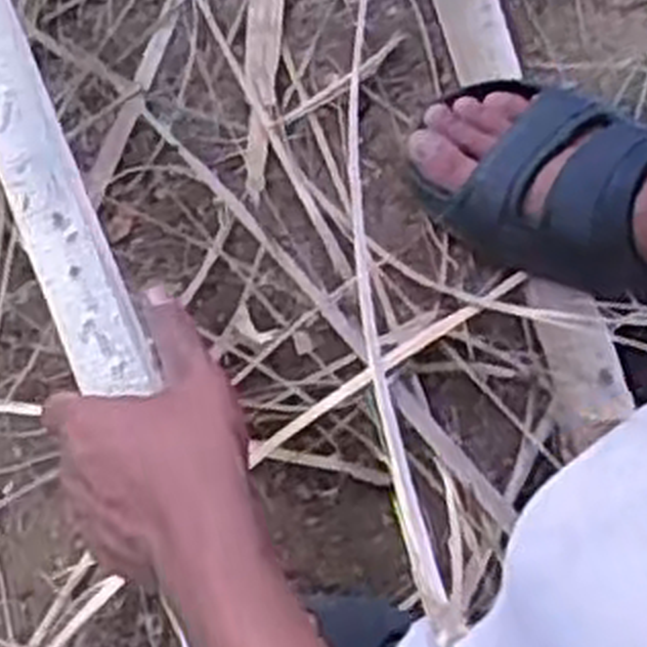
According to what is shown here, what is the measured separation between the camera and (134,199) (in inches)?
29.24

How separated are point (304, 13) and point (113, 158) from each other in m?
0.168

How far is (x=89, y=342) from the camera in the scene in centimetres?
56.6

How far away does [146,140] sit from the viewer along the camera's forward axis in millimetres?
749

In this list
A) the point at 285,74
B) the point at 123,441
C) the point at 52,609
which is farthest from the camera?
the point at 285,74

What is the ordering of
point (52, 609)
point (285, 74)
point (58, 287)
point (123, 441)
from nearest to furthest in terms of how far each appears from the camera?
point (123, 441) < point (58, 287) < point (52, 609) < point (285, 74)

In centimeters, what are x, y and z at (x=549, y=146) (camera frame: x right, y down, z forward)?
(13.4, -10.6, 69.4)

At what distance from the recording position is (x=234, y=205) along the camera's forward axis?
2.419 feet

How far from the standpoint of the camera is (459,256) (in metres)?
0.751

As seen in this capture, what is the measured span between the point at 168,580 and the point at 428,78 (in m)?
0.437

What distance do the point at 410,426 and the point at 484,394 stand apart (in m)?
0.050

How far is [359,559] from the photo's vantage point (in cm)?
70.5

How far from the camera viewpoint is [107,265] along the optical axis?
22.17 inches

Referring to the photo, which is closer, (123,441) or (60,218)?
(123,441)

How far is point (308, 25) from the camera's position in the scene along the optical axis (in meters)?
0.784

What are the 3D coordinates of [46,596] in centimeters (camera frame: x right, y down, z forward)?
(-16.5, 16.1, 69.6)

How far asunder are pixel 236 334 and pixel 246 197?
0.094m

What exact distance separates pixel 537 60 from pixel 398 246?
171 millimetres

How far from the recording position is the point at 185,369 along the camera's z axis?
0.527 m

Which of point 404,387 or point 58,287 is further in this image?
point 404,387

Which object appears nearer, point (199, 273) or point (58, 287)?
point (58, 287)

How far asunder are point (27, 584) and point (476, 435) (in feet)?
0.927

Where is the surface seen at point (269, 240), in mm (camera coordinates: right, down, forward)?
(-34, -53, 731)
